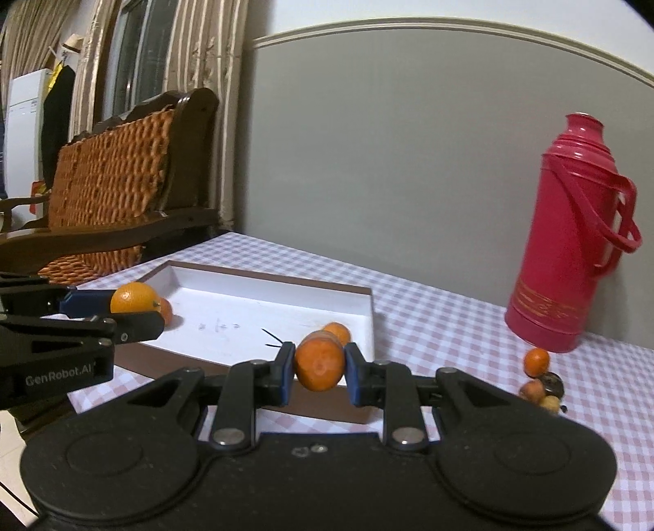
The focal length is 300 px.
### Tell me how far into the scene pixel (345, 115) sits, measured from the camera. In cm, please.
The camera is 59.7 cm from pixel (345, 115).

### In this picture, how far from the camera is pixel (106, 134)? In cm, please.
89.5 cm or so.

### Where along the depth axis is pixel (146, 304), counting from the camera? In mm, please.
Looks like 177 mm.

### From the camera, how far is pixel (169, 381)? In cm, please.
It's roughly 7.8 cm from the lens.

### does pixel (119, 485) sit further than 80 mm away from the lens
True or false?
False.

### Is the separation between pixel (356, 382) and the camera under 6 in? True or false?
True.

